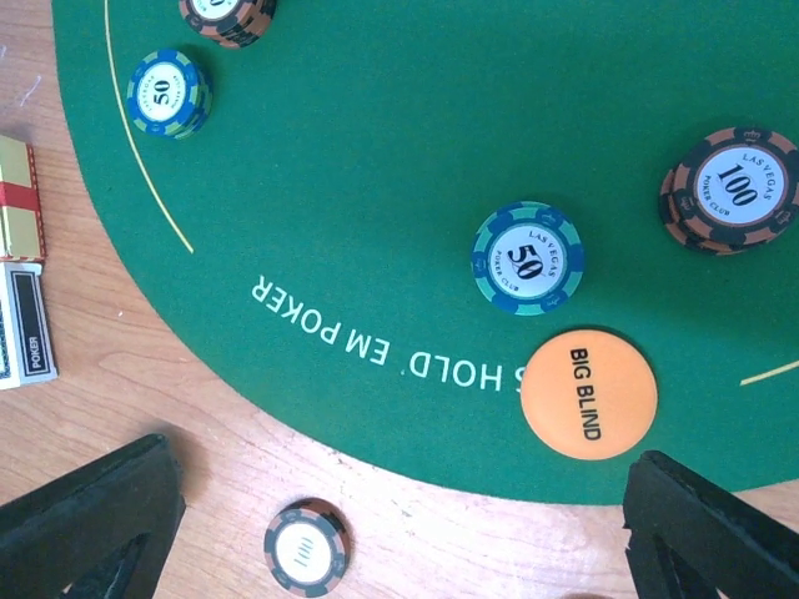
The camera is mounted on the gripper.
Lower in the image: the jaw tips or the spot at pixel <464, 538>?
the spot at pixel <464, 538>
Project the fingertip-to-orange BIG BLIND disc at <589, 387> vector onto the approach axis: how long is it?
3.2 in
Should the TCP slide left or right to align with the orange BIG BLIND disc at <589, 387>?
right
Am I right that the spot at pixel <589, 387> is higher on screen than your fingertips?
yes
